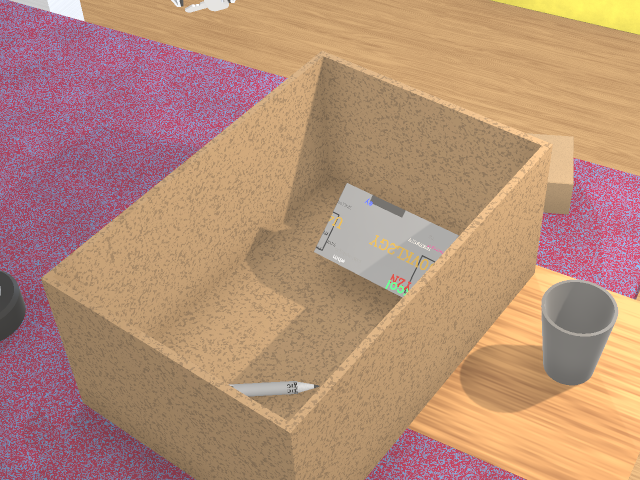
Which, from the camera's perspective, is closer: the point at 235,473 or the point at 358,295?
the point at 235,473

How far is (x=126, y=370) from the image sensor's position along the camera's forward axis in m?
0.876

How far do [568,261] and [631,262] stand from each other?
63mm

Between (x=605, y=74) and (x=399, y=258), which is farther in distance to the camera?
(x=605, y=74)

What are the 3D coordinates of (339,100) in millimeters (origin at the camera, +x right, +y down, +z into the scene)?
(20, -143, 1097)

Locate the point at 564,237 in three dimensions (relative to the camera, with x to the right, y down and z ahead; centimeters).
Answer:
(25.5, -0.3, 111.5)

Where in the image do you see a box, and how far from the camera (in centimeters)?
(381, 241), 101.7 centimeters

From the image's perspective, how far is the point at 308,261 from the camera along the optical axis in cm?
110.3

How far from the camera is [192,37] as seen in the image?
2934 mm

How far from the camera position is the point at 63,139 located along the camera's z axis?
1.267 m

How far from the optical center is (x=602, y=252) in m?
1.097

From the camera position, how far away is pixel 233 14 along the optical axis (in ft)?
9.857

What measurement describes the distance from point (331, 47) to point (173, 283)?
6.365ft

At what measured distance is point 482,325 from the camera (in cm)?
101.1

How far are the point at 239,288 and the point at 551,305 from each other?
1.024ft

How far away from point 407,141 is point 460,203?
0.269 ft

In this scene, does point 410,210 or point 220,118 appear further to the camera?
point 220,118

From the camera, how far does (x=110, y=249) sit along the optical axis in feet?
3.017
